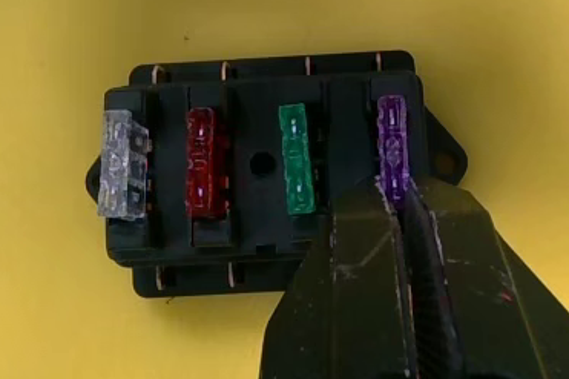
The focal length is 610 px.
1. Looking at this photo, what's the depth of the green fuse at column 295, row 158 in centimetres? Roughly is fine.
roughly 11 cm
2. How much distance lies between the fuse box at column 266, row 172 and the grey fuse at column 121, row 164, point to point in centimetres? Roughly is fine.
roughly 3 cm
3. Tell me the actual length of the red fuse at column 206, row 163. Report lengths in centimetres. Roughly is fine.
roughly 2 cm
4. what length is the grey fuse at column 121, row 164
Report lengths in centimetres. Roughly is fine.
roughly 2 cm
